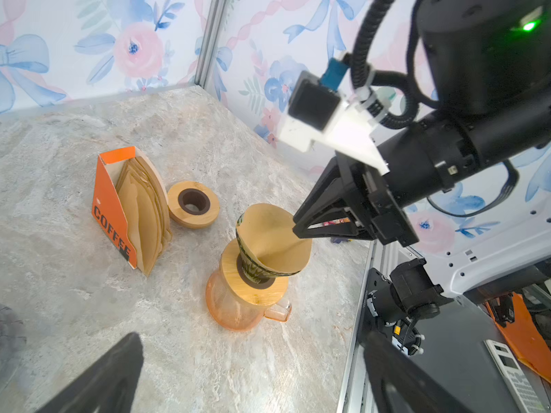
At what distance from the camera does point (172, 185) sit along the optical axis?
0.462 m

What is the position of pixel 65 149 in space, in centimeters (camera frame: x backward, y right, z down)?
(-39.1, -38.4, -9.8)

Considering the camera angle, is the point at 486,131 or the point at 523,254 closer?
the point at 486,131

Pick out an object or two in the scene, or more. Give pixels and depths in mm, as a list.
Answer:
- dark ribbed dripper (252, 266): 269 mm

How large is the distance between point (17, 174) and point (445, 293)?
28.09 inches

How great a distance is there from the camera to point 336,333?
444 mm

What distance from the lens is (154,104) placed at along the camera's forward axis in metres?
0.587

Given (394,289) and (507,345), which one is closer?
(394,289)

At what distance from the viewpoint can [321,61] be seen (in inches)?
25.27

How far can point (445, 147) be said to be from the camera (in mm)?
183

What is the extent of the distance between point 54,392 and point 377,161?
0.385m

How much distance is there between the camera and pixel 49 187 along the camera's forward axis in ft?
1.113

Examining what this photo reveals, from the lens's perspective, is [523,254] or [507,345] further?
[507,345]

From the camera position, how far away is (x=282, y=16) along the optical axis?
2.075 ft

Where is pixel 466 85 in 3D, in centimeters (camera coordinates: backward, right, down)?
(-14.9, 11.2, -6.6)

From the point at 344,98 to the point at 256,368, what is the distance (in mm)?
349

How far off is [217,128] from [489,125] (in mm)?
602

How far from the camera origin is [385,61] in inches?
23.01
